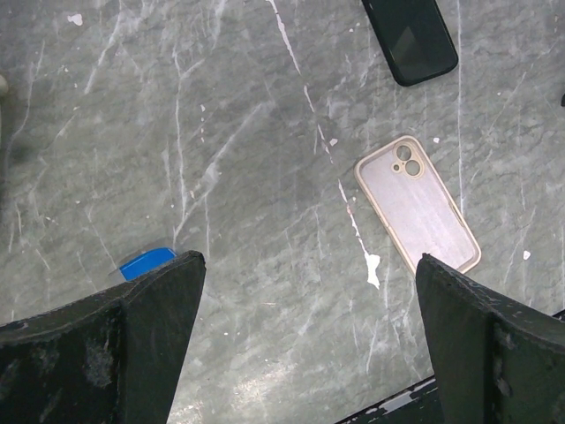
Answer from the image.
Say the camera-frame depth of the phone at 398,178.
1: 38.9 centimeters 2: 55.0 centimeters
1

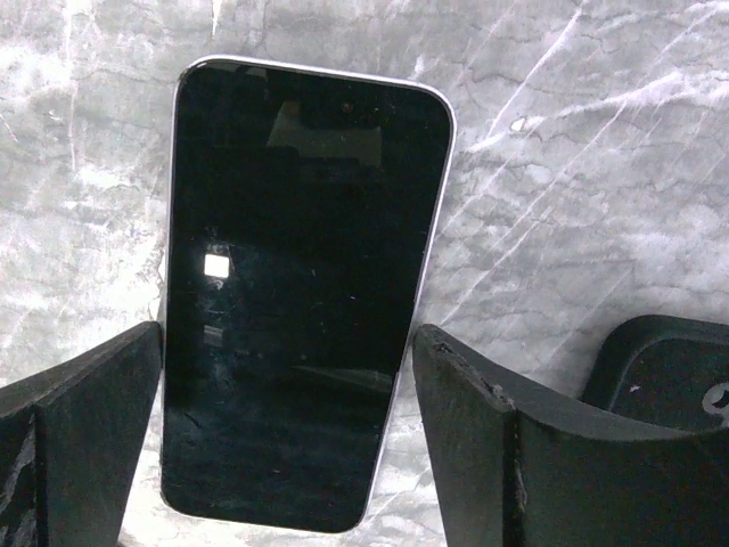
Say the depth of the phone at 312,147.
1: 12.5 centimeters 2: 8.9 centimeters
1

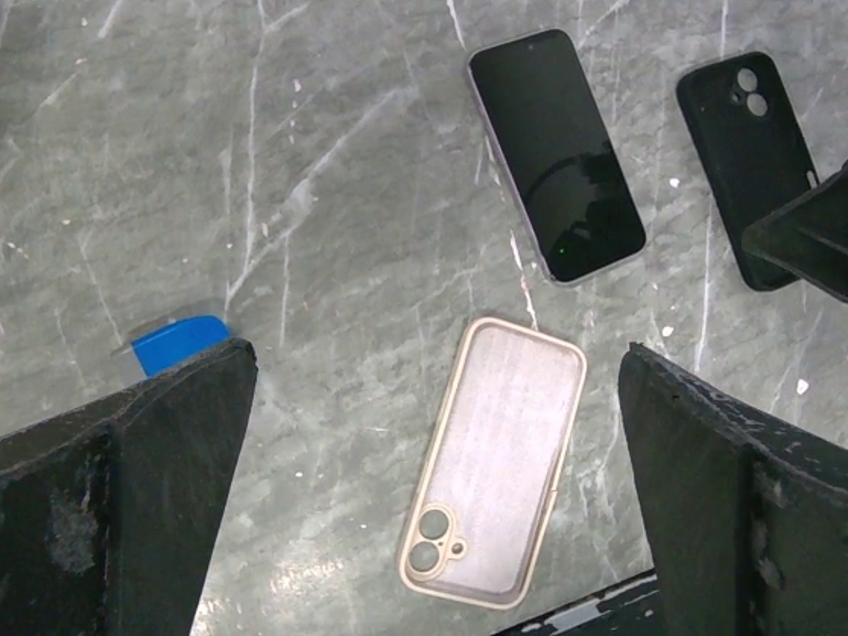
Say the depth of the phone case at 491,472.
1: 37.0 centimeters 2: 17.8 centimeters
1

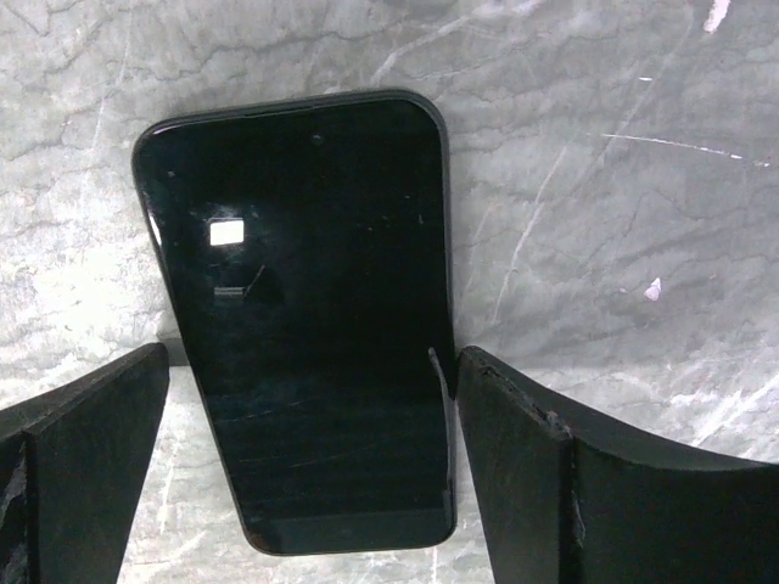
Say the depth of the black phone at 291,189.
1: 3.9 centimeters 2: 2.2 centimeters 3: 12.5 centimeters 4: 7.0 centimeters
3

